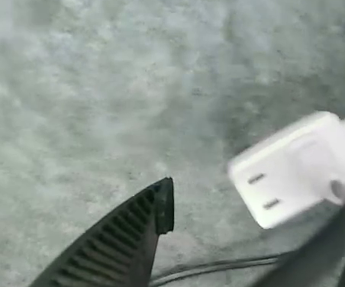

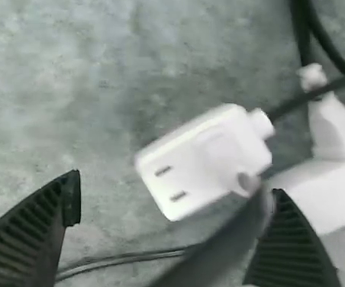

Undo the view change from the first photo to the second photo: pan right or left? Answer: Left.
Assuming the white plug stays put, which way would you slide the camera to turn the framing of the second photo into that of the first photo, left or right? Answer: Left.
